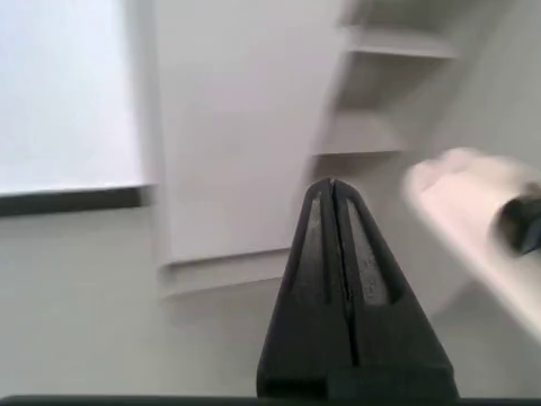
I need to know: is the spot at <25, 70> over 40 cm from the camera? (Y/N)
Y.

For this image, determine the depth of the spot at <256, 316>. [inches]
31 in.

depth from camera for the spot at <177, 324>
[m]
0.75 m.

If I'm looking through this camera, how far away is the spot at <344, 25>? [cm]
39 cm.

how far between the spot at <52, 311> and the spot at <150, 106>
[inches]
22 in.

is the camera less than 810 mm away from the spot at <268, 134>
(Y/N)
Y.

